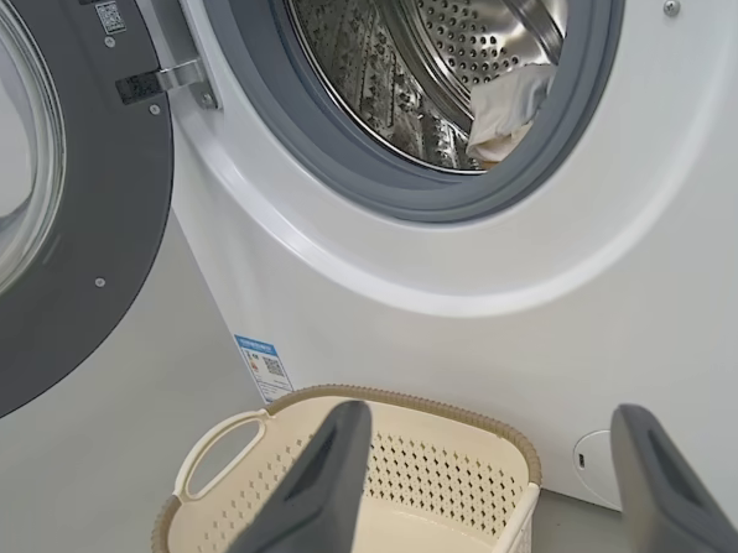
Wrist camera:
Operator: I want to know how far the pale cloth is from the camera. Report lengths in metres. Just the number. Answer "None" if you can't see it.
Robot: 0.519
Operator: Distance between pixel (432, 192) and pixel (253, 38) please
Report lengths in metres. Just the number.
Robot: 0.186
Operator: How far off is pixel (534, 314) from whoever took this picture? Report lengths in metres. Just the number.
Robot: 0.426
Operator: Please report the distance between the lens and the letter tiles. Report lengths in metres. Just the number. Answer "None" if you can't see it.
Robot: None
